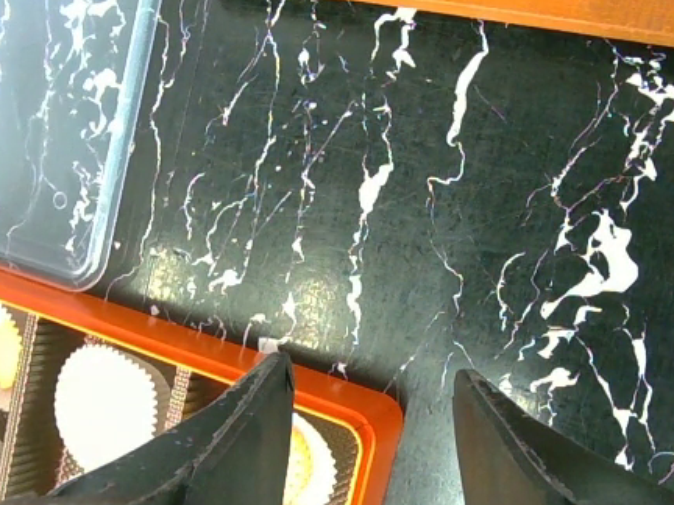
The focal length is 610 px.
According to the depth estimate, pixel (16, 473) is 35.8 cm from the camera.
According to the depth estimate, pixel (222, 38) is 36.9 cm from the camera.
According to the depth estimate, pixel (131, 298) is 38.3 cm from the camera.
